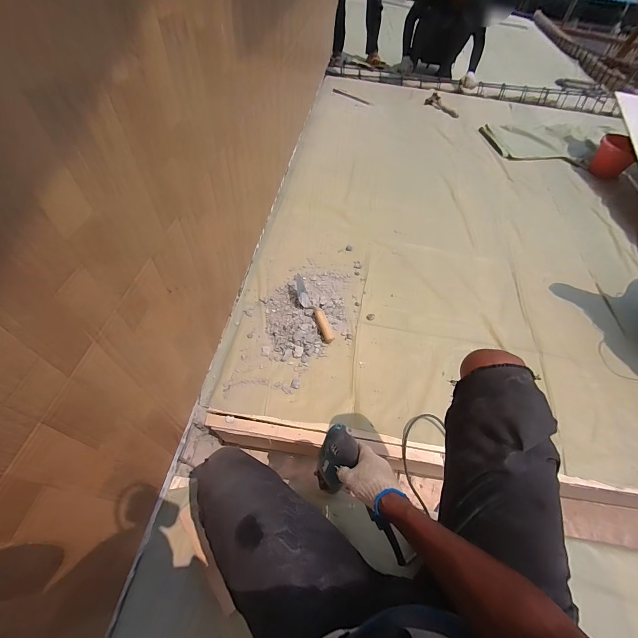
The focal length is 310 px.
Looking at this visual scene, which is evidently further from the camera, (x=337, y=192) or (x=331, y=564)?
(x=337, y=192)

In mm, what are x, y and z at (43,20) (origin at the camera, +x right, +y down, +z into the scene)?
(-232, -252, 261)

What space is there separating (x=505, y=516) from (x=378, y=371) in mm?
591

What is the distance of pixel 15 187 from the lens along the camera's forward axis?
0.854ft

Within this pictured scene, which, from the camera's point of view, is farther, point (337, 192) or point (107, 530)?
point (337, 192)

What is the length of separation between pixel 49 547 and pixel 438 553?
0.463 meters

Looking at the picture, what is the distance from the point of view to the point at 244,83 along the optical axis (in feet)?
2.339

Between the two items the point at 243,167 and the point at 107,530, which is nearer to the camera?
the point at 107,530

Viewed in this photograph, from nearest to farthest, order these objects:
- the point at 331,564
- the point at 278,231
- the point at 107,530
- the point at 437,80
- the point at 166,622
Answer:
1. the point at 107,530
2. the point at 331,564
3. the point at 166,622
4. the point at 278,231
5. the point at 437,80

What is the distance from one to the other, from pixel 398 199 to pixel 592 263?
90.0 cm

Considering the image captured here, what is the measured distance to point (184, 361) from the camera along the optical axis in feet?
2.046

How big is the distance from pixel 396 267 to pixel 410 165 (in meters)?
0.819

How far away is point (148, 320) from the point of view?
1.581 ft

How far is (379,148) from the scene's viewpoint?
1.800 metres

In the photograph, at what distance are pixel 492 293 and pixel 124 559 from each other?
52.39 inches

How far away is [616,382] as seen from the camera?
102.6cm

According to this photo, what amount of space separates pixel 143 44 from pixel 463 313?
112.3 centimetres

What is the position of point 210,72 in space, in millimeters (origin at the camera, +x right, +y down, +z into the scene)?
(-193, -437, 550)

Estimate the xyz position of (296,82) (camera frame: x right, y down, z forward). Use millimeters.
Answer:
(-87, -932, 1219)

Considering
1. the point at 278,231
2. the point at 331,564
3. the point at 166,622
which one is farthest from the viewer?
the point at 278,231

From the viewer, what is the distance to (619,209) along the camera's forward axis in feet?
5.501

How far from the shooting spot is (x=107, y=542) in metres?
0.454

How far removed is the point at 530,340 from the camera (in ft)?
3.562
